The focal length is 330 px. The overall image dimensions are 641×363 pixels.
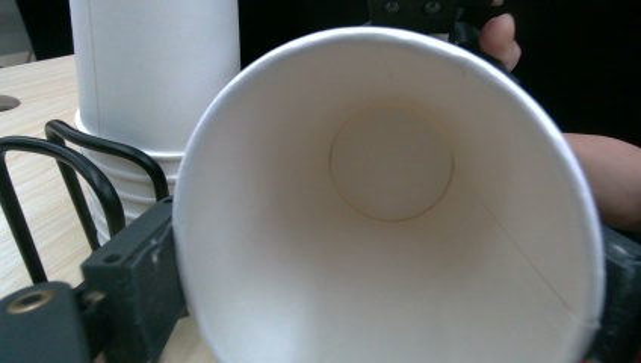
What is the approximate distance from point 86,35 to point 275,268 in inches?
5.14

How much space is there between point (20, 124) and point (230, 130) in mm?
427

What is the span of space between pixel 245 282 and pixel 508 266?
0.209 ft

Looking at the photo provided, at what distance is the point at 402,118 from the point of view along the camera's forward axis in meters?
0.12

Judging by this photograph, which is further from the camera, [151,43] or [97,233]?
[97,233]

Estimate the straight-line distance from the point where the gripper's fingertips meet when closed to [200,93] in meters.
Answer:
0.10

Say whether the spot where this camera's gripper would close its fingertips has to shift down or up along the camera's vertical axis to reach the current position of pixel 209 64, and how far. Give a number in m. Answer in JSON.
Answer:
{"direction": "up", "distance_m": 0.064}

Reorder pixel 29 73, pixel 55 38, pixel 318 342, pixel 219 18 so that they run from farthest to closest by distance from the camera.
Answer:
1. pixel 55 38
2. pixel 29 73
3. pixel 219 18
4. pixel 318 342

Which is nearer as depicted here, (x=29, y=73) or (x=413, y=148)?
(x=413, y=148)

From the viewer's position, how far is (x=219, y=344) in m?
0.07

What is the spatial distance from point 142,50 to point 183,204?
4.17 inches

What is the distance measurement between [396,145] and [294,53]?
0.07 meters

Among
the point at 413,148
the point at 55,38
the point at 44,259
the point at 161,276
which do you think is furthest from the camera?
the point at 55,38

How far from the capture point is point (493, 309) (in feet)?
0.25

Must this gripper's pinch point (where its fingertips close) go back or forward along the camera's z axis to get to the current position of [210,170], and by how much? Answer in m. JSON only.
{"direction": "back", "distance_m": 0.043}

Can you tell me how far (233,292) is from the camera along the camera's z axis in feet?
0.26

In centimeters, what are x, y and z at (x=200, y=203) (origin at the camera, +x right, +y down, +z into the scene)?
(-2.6, 0.5, 7.2)

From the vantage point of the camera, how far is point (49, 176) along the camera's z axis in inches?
11.94

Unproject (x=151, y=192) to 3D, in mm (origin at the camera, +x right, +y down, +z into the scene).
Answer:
(-88, 6, 171)

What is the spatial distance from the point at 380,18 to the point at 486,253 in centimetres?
14.0

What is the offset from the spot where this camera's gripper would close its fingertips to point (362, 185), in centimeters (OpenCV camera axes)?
(0.8, -0.6, 2.5)

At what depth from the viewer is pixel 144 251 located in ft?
0.20

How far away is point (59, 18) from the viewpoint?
118.8cm

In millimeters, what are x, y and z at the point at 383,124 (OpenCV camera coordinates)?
(23, -21, 121)

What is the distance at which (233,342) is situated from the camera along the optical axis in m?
0.07

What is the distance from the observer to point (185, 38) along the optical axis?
0.14m

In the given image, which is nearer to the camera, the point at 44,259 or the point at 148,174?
the point at 148,174
